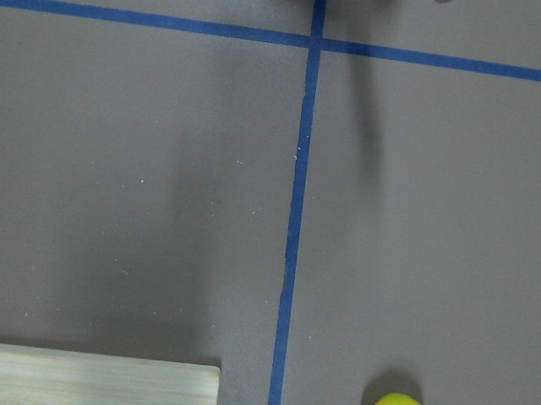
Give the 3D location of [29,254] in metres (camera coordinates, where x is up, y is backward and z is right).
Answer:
(-0.041, -0.301, -0.187)

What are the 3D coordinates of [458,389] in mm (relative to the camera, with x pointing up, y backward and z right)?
(-155, -319, 153)

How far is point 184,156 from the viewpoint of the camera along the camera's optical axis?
1.016 ft

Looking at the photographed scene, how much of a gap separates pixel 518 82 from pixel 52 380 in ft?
1.44

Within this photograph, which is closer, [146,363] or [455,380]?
[146,363]

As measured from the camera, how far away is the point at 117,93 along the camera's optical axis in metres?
0.31

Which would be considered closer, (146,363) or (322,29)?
(146,363)

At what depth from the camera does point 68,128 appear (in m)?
0.30

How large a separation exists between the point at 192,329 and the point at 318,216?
0.439ft

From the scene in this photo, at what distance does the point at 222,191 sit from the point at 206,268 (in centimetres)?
6.3

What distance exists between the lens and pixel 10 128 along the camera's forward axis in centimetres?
30.2

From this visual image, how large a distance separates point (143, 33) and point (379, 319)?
29.7 cm

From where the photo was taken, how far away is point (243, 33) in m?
0.31

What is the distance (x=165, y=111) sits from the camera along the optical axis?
30.9 centimetres

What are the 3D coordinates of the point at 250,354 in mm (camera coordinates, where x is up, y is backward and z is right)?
(-122, -309, -17)

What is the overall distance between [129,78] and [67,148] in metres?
0.07

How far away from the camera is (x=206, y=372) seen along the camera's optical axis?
29.6 centimetres

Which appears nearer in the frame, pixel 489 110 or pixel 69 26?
pixel 69 26

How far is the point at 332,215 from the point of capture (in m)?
0.32

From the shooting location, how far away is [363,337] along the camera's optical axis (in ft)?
1.03

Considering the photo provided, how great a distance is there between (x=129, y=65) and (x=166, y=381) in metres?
0.24
